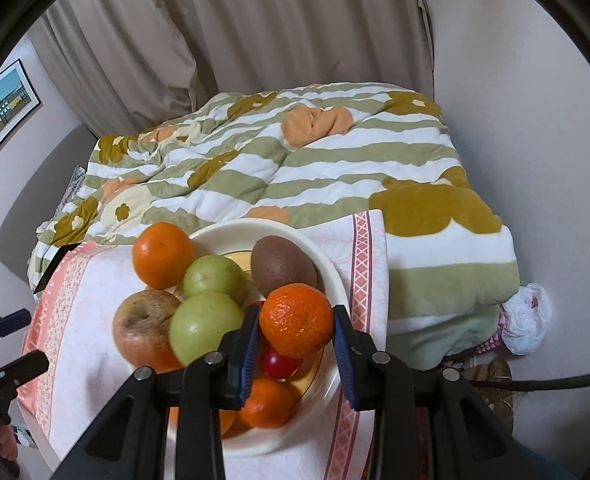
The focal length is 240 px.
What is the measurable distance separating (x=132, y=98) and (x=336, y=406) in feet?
5.210

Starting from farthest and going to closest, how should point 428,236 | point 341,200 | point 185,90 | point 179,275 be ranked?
point 185,90
point 341,200
point 428,236
point 179,275

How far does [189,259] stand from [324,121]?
617 mm

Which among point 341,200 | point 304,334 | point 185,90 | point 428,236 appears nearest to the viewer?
point 304,334

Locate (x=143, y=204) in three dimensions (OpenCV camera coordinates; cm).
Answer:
(-51.1, -12.8, 68.6)

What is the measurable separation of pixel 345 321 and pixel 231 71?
1324mm

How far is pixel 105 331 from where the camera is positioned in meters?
0.221

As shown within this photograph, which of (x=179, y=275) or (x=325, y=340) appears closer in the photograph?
(x=325, y=340)

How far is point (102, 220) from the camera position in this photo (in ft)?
2.264

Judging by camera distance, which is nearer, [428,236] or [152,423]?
[152,423]

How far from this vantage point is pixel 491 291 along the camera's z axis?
248 millimetres

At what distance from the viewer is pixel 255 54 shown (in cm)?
92.9

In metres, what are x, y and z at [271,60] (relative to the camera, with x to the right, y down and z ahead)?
(-0.118, -0.902, 0.949)

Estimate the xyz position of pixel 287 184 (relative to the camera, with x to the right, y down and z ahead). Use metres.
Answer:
(-0.019, -0.134, 0.570)

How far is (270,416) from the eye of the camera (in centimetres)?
11.6

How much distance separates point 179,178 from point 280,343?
748mm

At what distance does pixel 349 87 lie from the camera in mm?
845

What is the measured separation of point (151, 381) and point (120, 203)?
88.1 centimetres

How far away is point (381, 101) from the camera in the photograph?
0.677m

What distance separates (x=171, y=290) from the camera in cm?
18.3

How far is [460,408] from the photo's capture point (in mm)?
44

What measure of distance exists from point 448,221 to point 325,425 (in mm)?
297

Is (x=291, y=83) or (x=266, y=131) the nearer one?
(x=266, y=131)
